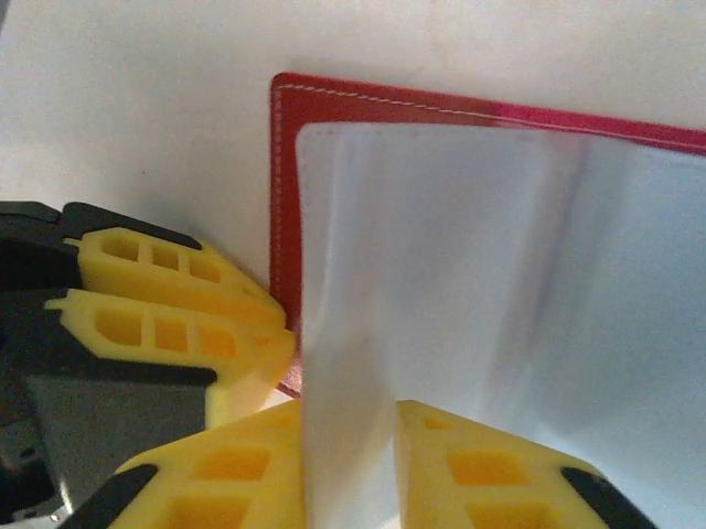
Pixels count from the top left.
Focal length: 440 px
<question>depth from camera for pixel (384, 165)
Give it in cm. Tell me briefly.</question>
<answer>Looking through the camera, pixel (384, 165) is about 10.8 centimeters away.</answer>
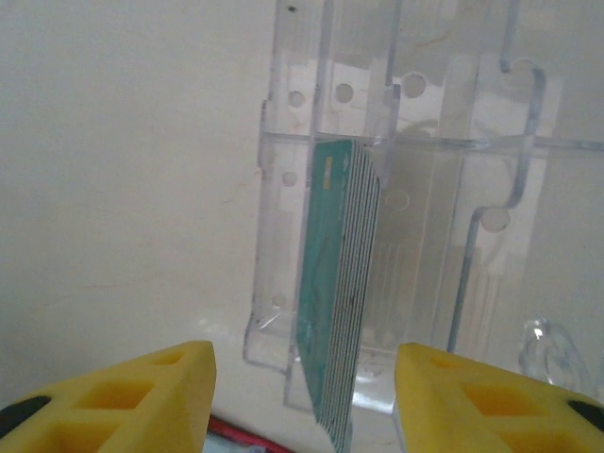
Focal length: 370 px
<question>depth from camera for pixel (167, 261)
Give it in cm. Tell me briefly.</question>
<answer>Looking through the camera, pixel (167, 261) is about 19.7 centimeters away.</answer>
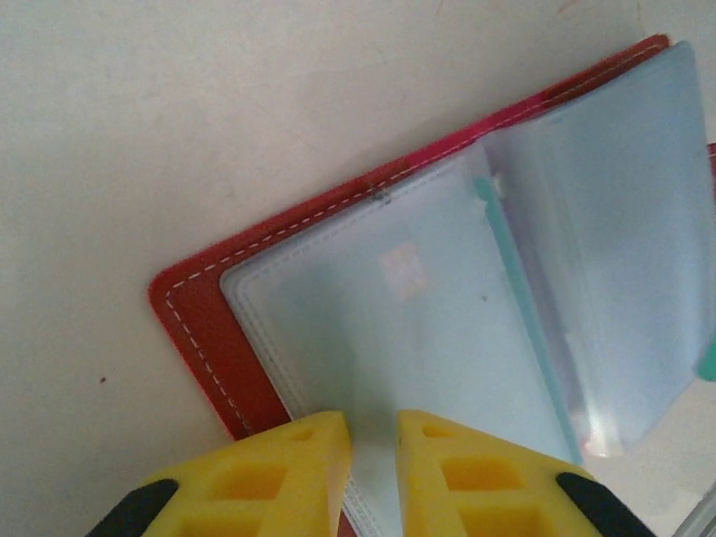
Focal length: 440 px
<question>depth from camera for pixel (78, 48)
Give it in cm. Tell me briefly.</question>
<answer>Looking through the camera, pixel (78, 48) is about 6.9 centimeters away.</answer>
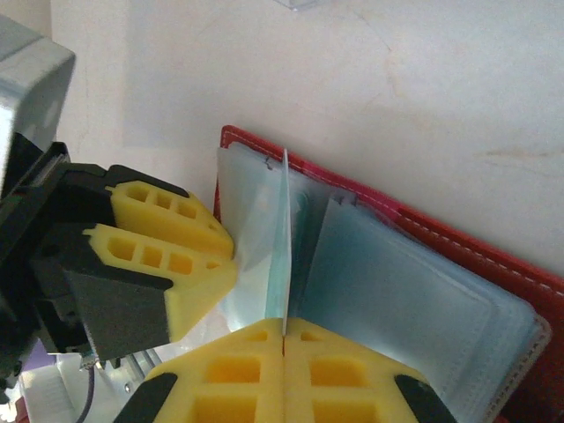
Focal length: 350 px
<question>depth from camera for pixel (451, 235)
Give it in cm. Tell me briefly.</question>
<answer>Looking through the camera, pixel (451, 235) is about 9.8 centimeters away.</answer>
